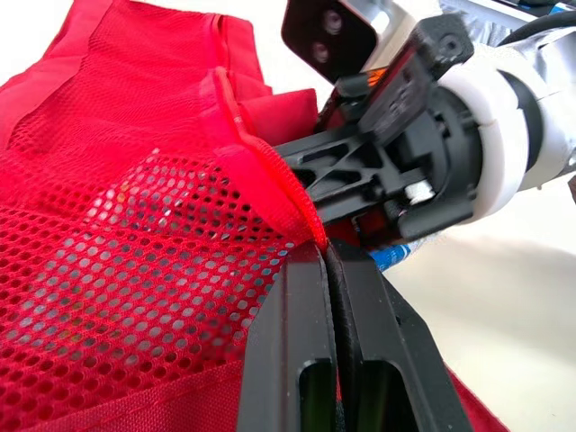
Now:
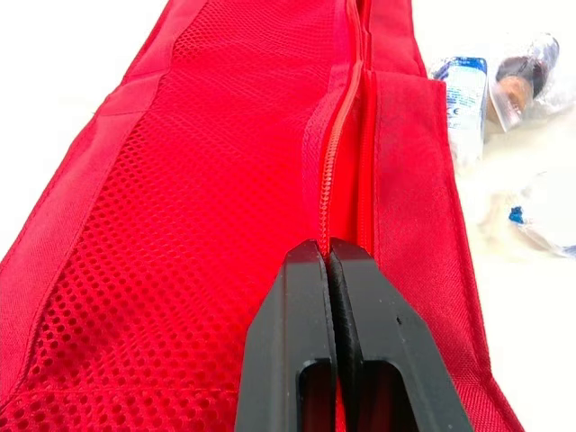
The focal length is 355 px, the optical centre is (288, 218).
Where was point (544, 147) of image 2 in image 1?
hidden
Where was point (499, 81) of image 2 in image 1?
hidden
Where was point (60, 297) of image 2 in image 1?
out of view
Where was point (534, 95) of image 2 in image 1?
hidden
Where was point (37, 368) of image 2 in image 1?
out of view
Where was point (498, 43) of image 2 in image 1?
hidden
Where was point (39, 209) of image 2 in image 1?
out of view
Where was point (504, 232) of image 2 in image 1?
hidden
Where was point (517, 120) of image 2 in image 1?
hidden
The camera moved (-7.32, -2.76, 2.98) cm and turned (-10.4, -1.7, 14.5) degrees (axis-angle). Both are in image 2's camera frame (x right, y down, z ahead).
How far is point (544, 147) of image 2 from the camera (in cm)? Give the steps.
In image 1: hidden, so can't triangulate
Depth ≈ 20.4 cm
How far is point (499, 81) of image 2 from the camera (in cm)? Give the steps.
In image 1: hidden, so can't triangulate
Depth ≈ 21.4 cm
